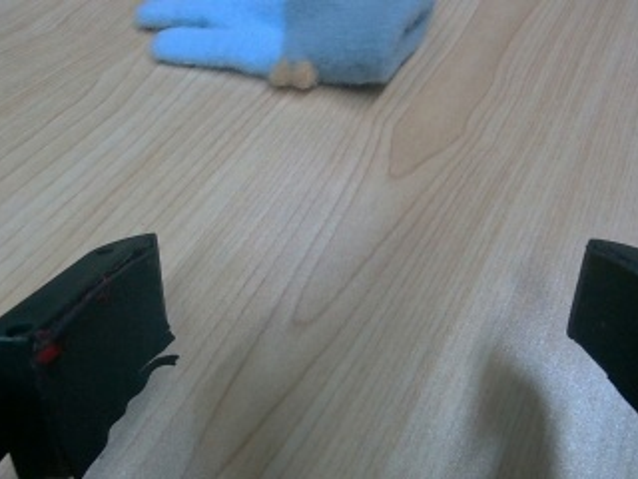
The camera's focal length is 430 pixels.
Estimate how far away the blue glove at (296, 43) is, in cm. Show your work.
True size ≈ 11.0 cm
Opposite edges: (154, 43), (417, 43)
Size in pixels = 417 − 154 = 263 px
Distance = focal length × true size / size in pixels = 430 × 11.0 / 263 = 18.0 cm
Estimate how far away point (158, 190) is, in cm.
14.4
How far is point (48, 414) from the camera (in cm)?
5.9
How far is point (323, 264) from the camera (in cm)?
12.6
